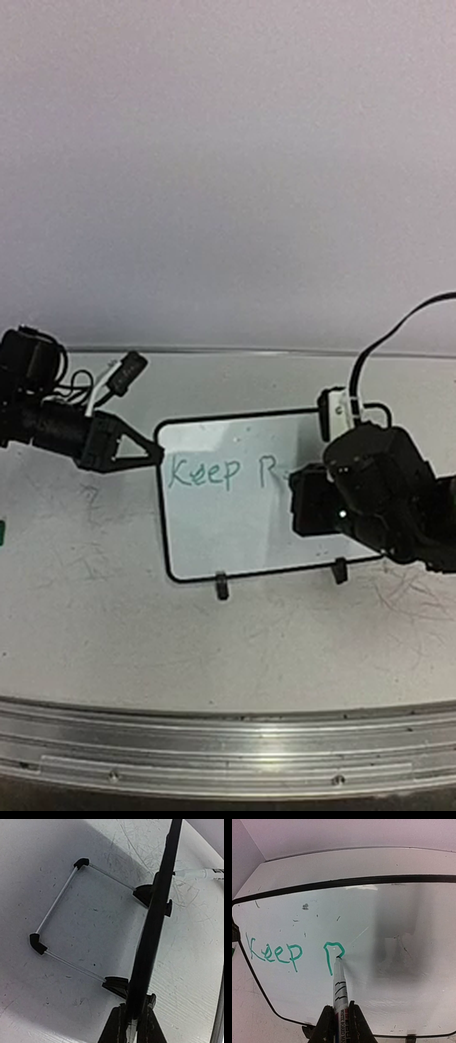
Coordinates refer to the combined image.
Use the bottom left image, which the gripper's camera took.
Say whether the arm needs to shift left or right to align with the edge-on board at <164, 882>. -> right
Up-down offset from the TCP line to the edge-on board at <164, 882>, per the wrist camera in m? No need to be exact. Number only. Use signs: + is up. -> +0.06
